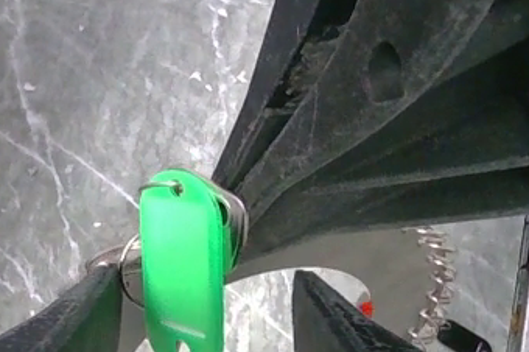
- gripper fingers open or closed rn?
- Open, fingers apart
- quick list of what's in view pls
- Green tag, metal rings, ribbed black object, toothed metal-looking piece, grey marbled surface
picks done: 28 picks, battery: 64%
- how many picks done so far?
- 28 picks
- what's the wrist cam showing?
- A close view of a bright green plastic tag on a metal ring, next to a large ribbed black object and a flat toothed piece, over a grey marbled surface.
